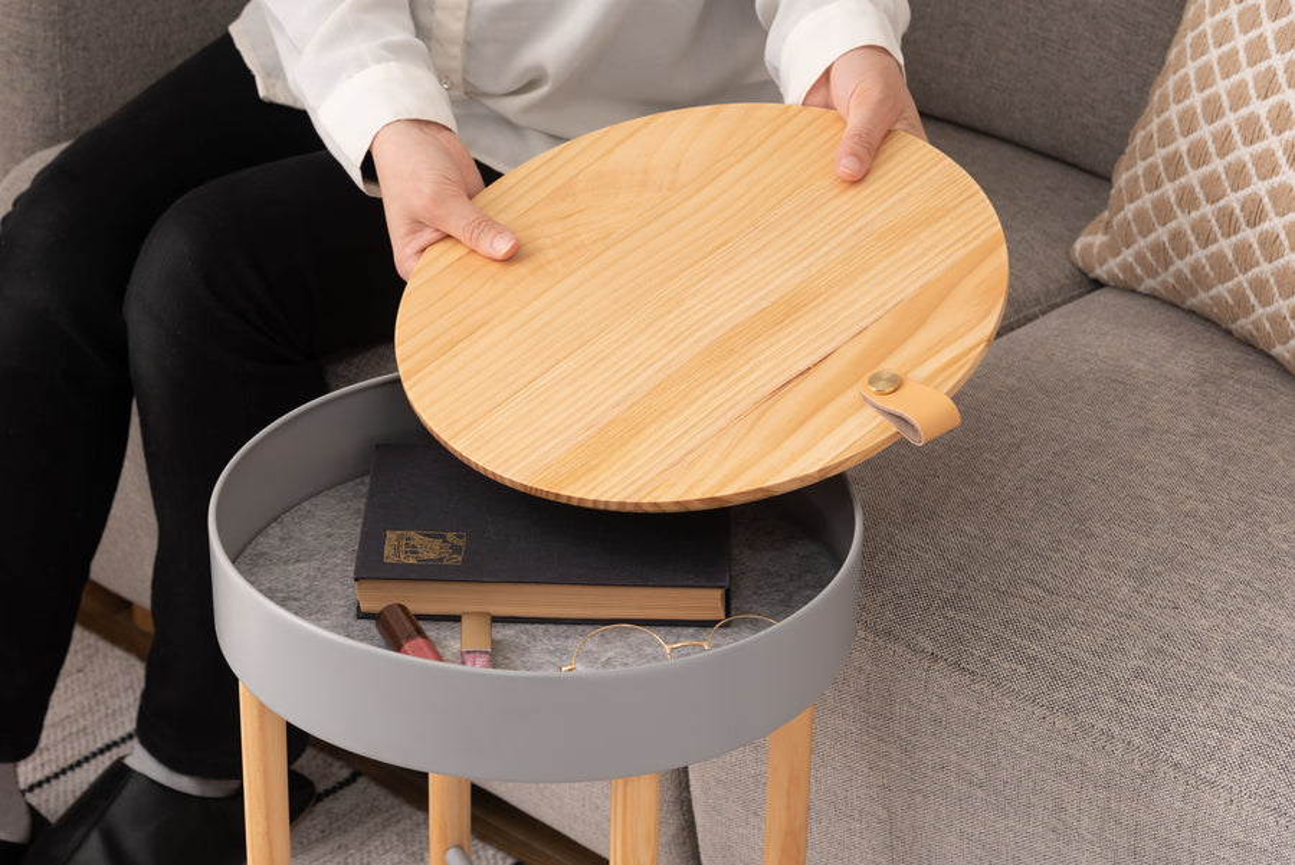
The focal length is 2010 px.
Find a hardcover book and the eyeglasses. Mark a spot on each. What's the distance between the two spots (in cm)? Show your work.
Hardcover book: at (528, 550), depth ≈ 120.3 cm
Eyeglasses: at (651, 642), depth ≈ 118.2 cm
Difference in the image plane ≈ 9.0 cm
Depth difference = 120.3 − 118.2 = 2.1 cm
Distance = √(difference in the image plane² + depth difference²) = √(9.0² + 2.1²) = 9.2 cm
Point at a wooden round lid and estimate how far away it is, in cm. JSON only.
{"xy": [698, 307], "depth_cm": 122.8}
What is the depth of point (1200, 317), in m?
1.774
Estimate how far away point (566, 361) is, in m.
1.197
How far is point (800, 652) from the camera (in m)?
1.128
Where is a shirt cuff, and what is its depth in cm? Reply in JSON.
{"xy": [379, 111], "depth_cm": 138.7}
